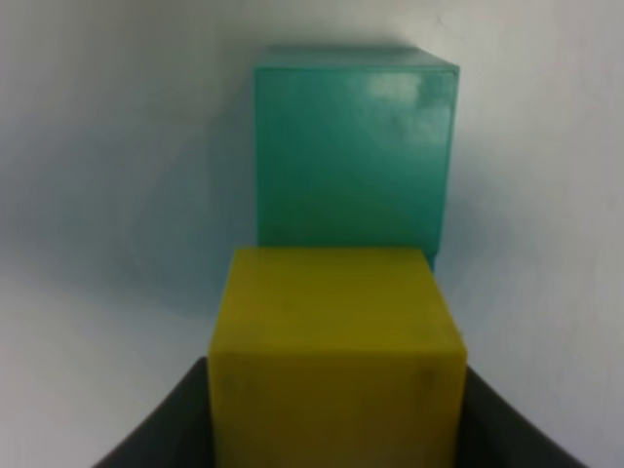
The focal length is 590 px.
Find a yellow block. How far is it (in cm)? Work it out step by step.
Position in the image: (336, 356)
Endpoints: (209, 357), (465, 357)
Span in the image = 465 - 209 = 256 px
True span ≈ 4.3 cm
Distance = focal length * true span / span in the image = 590 * 4.3 / 256 = 9.9 cm
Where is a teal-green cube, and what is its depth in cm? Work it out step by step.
Position in the image: (354, 122)
Endpoints: (256, 140), (448, 156)
Span in the image = sqrt((448 - 256)^2 + (156 - 140)^2) = 193 px
True span ≈ 4.2 cm
Distance = focal length * true span / span in the image = 590 * 4.2 / 193 = 12.8 cm
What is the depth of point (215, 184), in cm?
16.6
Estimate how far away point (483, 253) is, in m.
0.177
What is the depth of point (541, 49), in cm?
15.4
